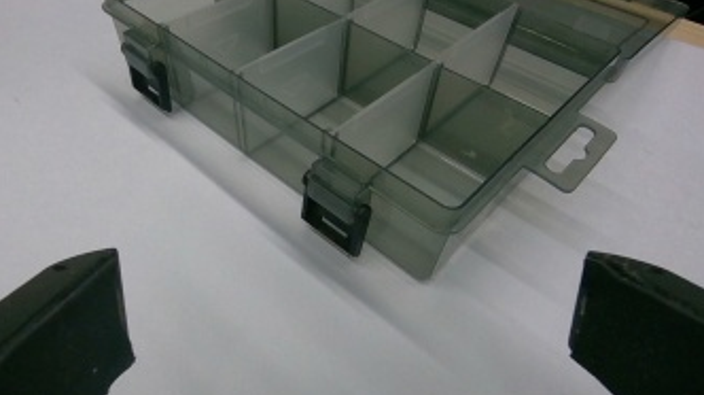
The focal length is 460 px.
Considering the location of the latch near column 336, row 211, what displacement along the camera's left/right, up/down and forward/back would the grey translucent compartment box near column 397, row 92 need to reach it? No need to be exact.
Left by 0.02m / down by 0.04m / back by 0.01m
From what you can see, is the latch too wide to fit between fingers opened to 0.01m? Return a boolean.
True
